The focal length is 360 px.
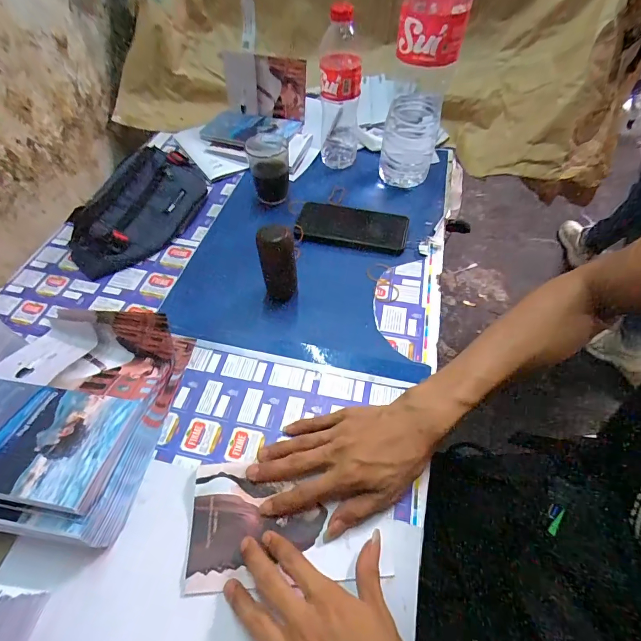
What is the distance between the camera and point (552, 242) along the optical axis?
170.2 cm

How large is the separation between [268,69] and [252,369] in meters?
0.58

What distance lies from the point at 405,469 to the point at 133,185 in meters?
0.55

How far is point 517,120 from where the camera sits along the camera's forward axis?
2.221 feet

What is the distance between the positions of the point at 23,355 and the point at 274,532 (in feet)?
1.12

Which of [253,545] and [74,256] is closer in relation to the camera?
[253,545]

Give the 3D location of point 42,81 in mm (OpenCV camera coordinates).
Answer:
(-452, -389, 591)

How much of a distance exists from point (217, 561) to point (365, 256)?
1.319 ft

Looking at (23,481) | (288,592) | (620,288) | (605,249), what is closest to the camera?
(288,592)

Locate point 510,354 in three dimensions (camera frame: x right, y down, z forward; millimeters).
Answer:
(185, 33, 353)

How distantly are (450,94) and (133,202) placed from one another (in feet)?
1.93

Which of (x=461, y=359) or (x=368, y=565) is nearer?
(x=368, y=565)

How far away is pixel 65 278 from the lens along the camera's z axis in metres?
0.51

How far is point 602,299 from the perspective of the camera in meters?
0.35

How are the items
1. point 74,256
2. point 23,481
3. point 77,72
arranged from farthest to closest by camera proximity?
point 77,72
point 74,256
point 23,481

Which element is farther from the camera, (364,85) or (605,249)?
(605,249)

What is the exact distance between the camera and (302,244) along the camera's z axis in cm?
54.1

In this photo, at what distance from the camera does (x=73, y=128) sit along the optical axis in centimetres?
66.9

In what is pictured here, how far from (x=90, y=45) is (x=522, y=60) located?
80.3 centimetres

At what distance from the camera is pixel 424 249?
20.80 inches

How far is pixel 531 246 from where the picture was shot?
5.586 ft

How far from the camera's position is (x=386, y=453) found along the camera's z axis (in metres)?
0.33

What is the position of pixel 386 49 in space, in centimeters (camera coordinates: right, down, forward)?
(12.4, -50.8, 68.2)
